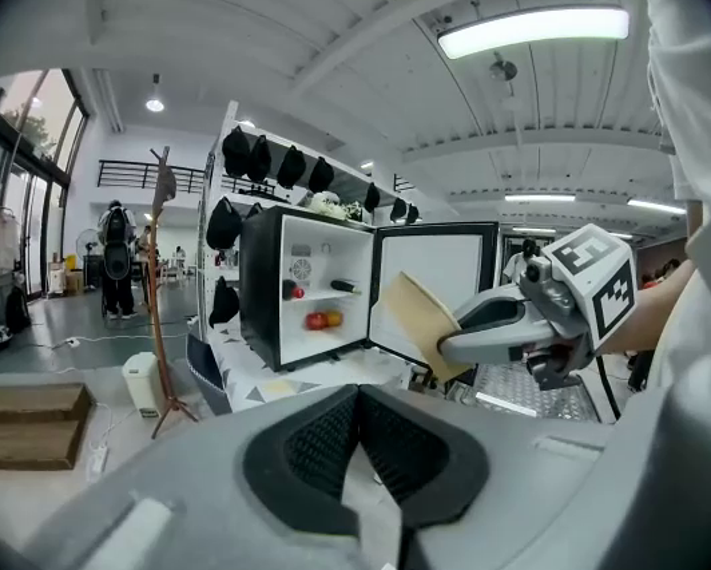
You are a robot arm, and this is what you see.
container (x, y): x=420, y=323
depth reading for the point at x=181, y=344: 1709 millimeters
